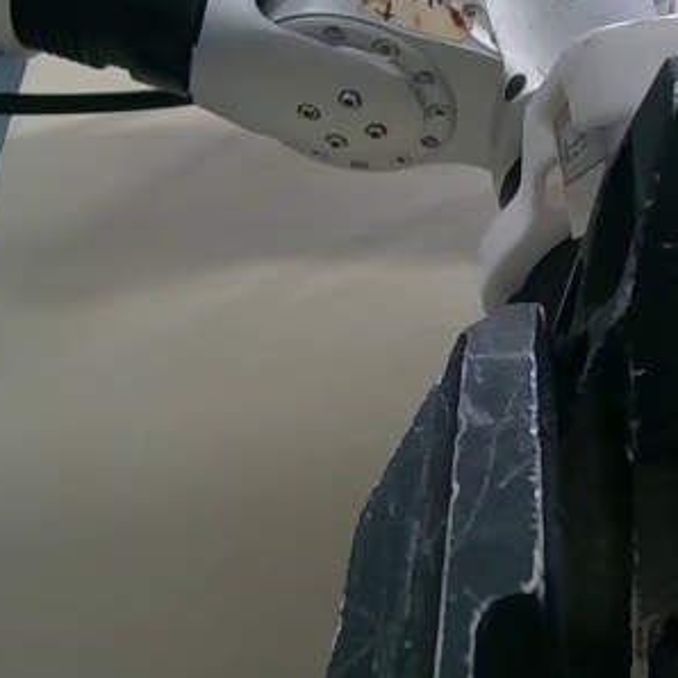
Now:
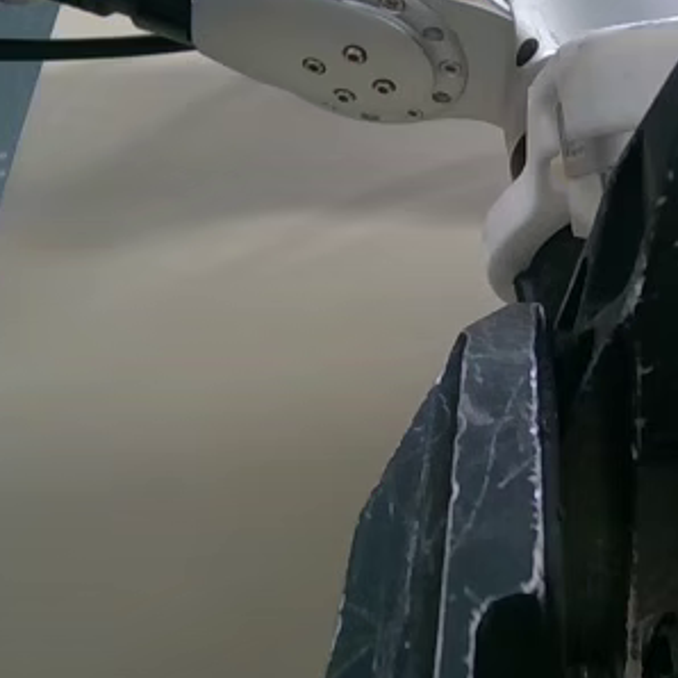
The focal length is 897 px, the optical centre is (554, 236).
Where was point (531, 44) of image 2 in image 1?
[519, 79]
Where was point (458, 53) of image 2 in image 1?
[447, 96]
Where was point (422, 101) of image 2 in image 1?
[411, 145]
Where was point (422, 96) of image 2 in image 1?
[411, 141]
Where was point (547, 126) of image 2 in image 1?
[546, 136]
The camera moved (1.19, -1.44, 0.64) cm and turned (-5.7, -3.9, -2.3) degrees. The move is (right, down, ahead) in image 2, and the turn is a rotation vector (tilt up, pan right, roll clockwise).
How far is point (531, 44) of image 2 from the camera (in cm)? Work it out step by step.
Same point in image 1: (519, 79)
Lens distortion: small
Without the rotation = (519, 79) rotated by (5.7, 3.9, 2.3) degrees = (588, -15)
Parallax in y = -15 - 44 = -59 px
Pixels from centre = -15 - 236 = -251 px
Depth = (focal length * move down - pixels from centre * move ahead) / parallax = (897 * (-1.44) - (-251) * 0.64) / (-59) = (-1291.68 - (-160.64)) / (-59) = -1131.04 / (-59) = 19.2 cm
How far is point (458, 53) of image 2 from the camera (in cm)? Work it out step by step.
Same point in image 1: (447, 96)
Lens distortion: small
Without the rotation = (447, 96) rotated by (5.7, 3.9, 2.3) degrees = (515, 1)
Parallax in x = 515 - 458 = 57 px
Pixels from centre = 515 - 554 = -39 px
Depth = (focal length * move right - pixels from centre * move ahead) / parallax = (897 * 1.19 - (-39) * 0.64) / 57 = (1067.43 - (-24.96)) / 57 = 1092.39 / 57 = 19.2 cm
